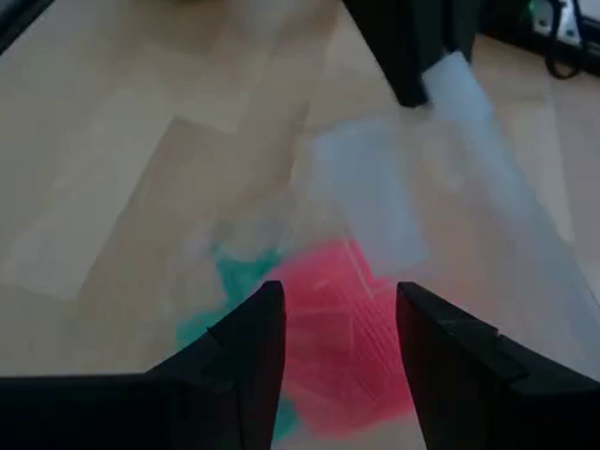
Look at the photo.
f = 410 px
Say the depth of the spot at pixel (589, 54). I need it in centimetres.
Around 41.6 centimetres

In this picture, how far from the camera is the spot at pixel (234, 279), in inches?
Around 8.9 inches

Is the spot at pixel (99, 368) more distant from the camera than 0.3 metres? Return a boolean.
False

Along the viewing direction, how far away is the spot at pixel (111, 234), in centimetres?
Around 22.3 centimetres

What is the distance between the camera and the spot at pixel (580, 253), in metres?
Around 0.298 metres

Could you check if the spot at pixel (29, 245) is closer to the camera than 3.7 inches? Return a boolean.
False

